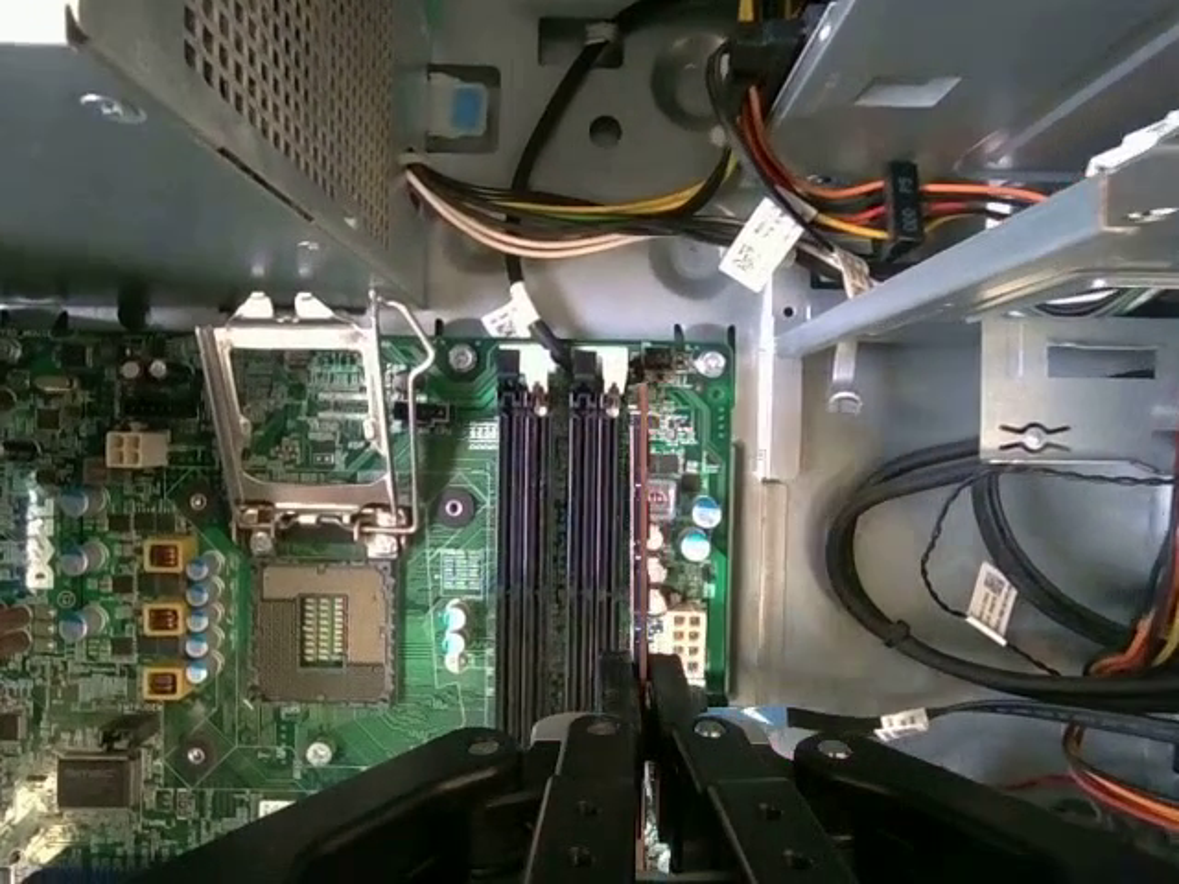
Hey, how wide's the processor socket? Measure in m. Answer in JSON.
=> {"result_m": 0.040}
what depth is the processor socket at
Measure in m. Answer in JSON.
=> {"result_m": 0.211}
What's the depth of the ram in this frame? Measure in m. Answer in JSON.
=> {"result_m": 0.204}
